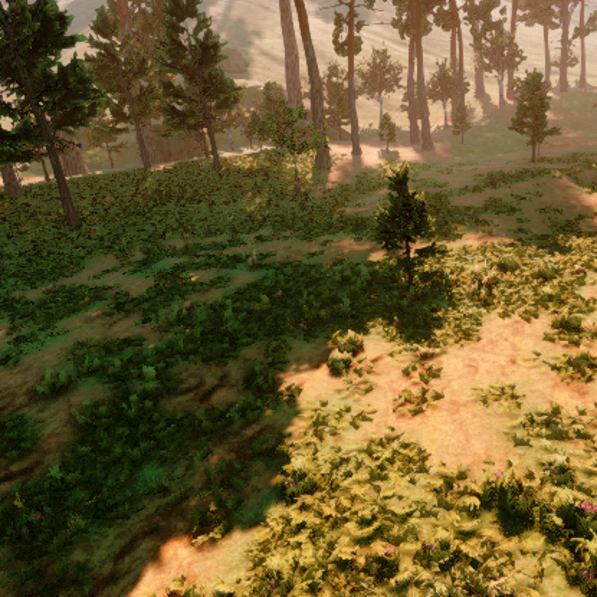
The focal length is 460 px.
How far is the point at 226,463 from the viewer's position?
779 centimetres

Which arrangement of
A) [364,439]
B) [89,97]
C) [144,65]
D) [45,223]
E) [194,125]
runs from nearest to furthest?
[364,439] → [89,97] → [45,223] → [194,125] → [144,65]

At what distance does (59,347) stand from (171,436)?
6.59 m

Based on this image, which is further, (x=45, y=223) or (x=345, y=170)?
(x=345, y=170)

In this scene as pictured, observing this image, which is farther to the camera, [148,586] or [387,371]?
[387,371]

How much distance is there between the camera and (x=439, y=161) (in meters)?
37.7

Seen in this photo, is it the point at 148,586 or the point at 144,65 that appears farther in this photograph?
the point at 144,65

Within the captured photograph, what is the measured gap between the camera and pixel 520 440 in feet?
21.6

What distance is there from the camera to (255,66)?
68548mm

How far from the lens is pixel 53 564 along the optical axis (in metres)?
6.68

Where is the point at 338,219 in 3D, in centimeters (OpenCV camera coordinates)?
(215, -407, 2298)

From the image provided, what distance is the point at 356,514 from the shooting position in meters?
5.99

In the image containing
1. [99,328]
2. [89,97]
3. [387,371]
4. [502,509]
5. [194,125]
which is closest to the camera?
[502,509]

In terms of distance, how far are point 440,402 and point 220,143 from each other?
52848mm

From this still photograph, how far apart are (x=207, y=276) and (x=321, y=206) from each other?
11.7 meters

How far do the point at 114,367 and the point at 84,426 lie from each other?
2059 millimetres

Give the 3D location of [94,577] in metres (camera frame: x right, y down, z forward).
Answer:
(-2.40, 3.34, 6.34)

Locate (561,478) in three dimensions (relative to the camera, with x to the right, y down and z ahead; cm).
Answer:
(343, 232, 578)

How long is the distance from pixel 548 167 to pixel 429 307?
21974 millimetres

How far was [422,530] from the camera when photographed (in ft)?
18.2

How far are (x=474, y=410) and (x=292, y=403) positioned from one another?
11.0 ft

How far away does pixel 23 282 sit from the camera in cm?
2041

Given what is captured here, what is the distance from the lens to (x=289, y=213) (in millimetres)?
26063
